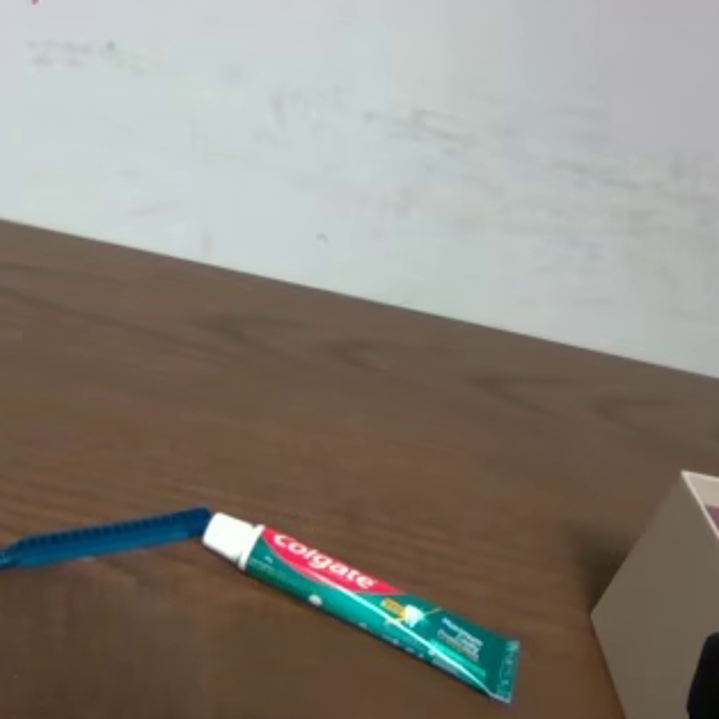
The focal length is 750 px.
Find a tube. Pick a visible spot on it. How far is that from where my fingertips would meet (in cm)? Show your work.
Where the fingertips would meet: at (315, 677), depth ≈ 9.5 cm
Tube: at (420, 628), depth ≈ 31.3 cm
Forward = object depth − fingertip depth = 31.3 − 9.5 = 21.8 cm
Right of the fingertips ≈ 4.2 cm
Down from the fingertips ≈ 5.6 cm
Straight-line distance = √(forward² + right² + down²) = √(21.8² + 4.2² + 5.6²) = 22.9 cm
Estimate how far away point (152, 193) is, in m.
0.580
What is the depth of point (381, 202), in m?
0.581
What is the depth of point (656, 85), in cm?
53.3
